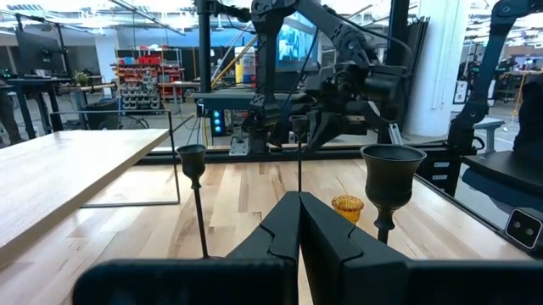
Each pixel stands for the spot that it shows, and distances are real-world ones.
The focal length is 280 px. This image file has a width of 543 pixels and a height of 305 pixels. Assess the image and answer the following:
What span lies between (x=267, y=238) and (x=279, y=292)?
3.2 centimetres

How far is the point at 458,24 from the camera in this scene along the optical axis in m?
3.011

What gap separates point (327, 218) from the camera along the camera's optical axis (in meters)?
0.080

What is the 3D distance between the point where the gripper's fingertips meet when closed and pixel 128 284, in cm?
8.0

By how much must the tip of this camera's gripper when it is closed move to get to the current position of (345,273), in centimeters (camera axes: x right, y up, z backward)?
(0.5, -0.6, 5.3)

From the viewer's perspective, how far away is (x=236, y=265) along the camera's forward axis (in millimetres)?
35

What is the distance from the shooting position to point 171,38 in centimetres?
364.9

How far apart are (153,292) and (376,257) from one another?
0.144 ft

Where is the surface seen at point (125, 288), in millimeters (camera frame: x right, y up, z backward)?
(-19, -17, -36)

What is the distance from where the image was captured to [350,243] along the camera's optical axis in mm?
65

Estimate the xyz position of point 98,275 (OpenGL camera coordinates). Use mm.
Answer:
(-23, -16, -35)

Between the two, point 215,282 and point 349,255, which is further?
point 349,255

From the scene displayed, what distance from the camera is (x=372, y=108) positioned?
50.8 cm

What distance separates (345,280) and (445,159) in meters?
0.981

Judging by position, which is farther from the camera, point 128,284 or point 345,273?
point 345,273

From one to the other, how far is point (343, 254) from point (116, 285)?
4.4 centimetres

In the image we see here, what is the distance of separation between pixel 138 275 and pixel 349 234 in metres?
0.051

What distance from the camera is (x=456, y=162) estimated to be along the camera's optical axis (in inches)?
34.75

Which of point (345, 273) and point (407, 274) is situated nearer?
point (407, 274)

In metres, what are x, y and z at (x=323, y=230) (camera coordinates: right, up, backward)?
(0.013, -0.020, -0.073)

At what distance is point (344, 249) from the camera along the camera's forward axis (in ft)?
0.204

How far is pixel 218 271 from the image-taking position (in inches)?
1.39

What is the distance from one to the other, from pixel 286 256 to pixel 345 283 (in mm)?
13
